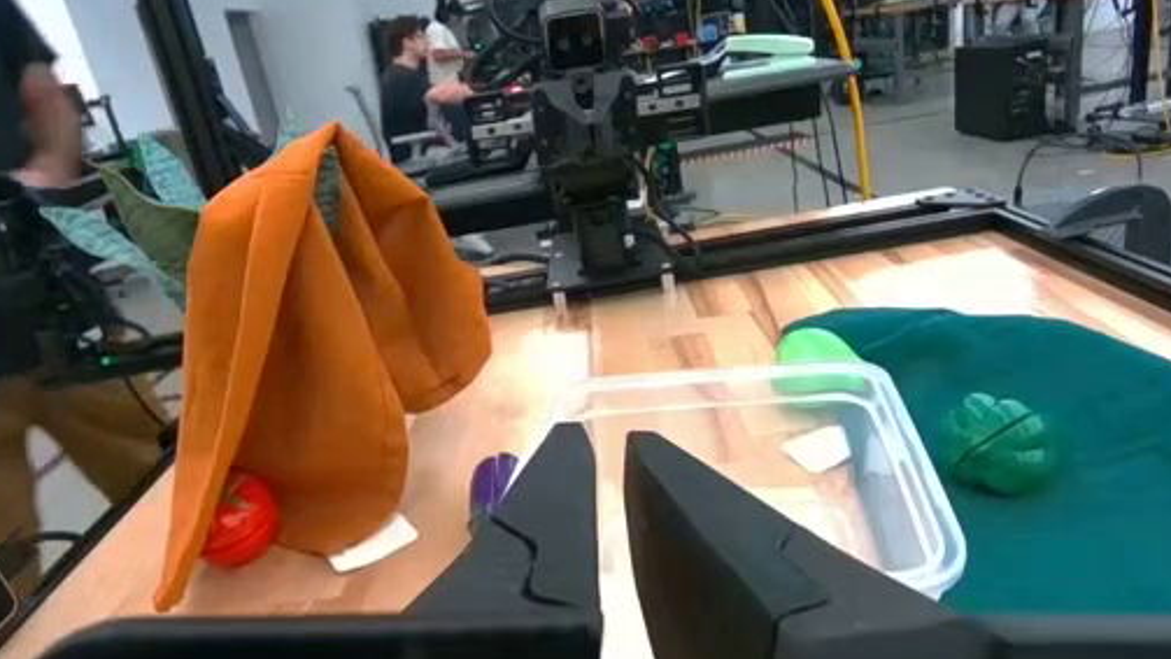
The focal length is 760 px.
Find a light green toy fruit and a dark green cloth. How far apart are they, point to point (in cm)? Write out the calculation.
Light green toy fruit: at (997, 438), depth ≈ 35.4 cm
Dark green cloth: at (1141, 536), depth ≈ 31.6 cm
Difference in the image plane ≈ 5.2 cm
Depth difference = 35.4 - 31.6 = 3.8 cm
Total distance = √(difference in the image plane² + depth difference²) = √(5.2² + 3.8²) = 6.4 cm
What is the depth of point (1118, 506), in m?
0.335
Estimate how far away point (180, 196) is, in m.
0.456
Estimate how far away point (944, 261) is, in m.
0.663
